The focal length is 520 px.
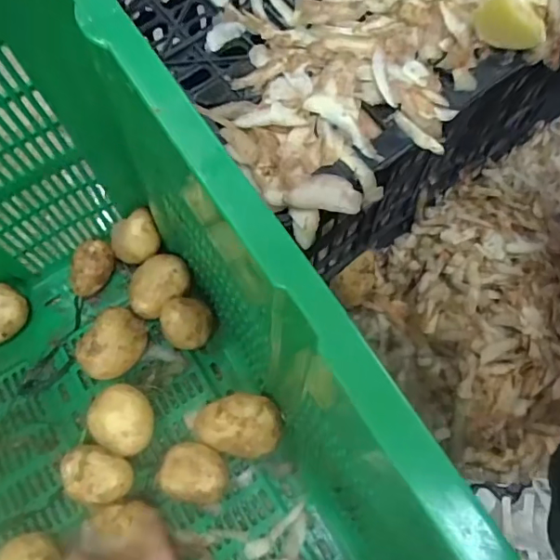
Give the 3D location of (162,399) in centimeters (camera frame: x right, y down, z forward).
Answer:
(-13.3, 13.6, 59.2)

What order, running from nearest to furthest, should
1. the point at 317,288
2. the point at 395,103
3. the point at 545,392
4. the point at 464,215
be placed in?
the point at 317,288 → the point at 395,103 → the point at 545,392 → the point at 464,215

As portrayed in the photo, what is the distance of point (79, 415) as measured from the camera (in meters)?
0.592

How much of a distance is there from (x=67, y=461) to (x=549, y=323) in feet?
1.726

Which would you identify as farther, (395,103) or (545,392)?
(545,392)

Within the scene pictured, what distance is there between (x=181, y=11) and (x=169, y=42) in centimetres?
3.3

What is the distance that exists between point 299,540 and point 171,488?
14.8 cm

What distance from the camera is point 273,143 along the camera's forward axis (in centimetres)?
38.0

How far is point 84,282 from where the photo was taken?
0.608 metres

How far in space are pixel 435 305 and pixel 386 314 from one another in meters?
0.055

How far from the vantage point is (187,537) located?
543 millimetres

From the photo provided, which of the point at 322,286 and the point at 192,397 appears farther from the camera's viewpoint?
the point at 192,397

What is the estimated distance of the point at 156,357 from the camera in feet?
1.987

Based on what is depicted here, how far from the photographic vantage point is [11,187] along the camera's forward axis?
0.511 m

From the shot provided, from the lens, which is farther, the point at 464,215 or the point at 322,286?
the point at 464,215

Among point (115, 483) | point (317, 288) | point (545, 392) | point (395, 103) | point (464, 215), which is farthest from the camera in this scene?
point (464, 215)

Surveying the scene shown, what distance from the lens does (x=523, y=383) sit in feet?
1.824

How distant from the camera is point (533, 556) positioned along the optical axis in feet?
1.566

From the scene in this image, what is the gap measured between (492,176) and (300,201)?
1.339 ft

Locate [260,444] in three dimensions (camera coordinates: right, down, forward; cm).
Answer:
(-2.0, 17.0, 53.5)

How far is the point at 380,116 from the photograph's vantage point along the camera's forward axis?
409 mm

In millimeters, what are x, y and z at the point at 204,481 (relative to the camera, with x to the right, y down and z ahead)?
(-76, 203, 522)

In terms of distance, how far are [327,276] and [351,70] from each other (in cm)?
26.4
